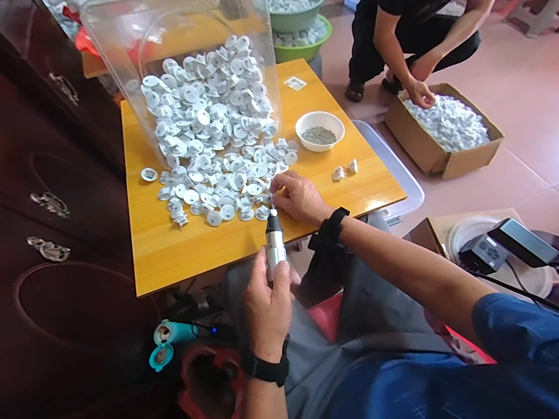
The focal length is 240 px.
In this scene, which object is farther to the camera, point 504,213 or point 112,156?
point 112,156

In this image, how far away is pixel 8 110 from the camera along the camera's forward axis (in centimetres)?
47.1

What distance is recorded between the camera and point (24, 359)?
35.0 centimetres

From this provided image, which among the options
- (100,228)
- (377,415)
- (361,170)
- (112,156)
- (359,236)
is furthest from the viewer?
(112,156)

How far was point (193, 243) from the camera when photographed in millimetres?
497

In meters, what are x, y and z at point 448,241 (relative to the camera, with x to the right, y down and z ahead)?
(0.472, 0.088, 0.659)

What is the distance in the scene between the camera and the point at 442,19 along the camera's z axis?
963 mm

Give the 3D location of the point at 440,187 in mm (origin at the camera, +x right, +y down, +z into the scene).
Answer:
(740, -103, 1090)

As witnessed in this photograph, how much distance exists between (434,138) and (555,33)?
1281 mm

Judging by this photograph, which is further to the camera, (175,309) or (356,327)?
(175,309)

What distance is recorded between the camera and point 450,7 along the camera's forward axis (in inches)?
61.22

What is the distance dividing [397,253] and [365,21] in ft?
3.546

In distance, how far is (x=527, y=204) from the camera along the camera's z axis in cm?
101.5

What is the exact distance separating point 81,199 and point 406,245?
0.756 meters

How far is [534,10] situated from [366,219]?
1927 mm

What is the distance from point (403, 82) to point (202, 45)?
81.2 centimetres

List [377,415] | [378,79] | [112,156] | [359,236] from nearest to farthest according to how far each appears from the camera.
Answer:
[377,415]
[359,236]
[112,156]
[378,79]

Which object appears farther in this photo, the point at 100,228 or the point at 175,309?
the point at 175,309

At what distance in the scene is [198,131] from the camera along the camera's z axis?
0.546 meters

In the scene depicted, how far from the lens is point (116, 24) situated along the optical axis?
0.595 meters

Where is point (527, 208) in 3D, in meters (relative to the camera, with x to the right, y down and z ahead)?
(1.068, -0.006, 1.017)

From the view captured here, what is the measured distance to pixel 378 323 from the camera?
1.583 ft

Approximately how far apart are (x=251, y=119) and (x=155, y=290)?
417mm
